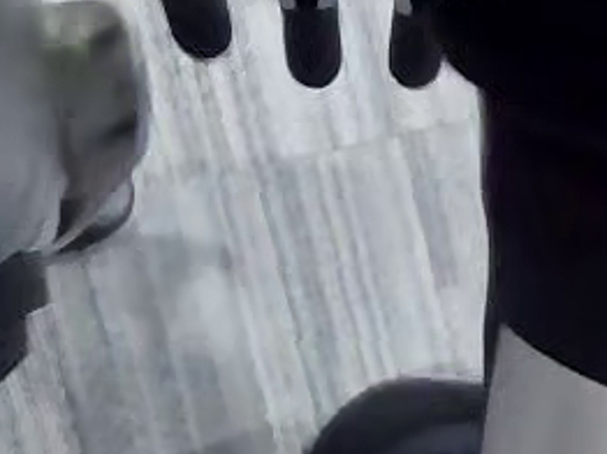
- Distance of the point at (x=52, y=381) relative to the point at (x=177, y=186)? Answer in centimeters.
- 13 cm.
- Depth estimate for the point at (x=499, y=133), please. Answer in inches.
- 3 in.
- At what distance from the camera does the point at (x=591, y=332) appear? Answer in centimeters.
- 7 cm.
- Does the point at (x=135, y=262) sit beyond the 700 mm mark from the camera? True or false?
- False.
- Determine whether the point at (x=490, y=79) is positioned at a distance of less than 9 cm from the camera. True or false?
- True.
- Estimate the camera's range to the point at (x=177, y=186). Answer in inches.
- 19 in.
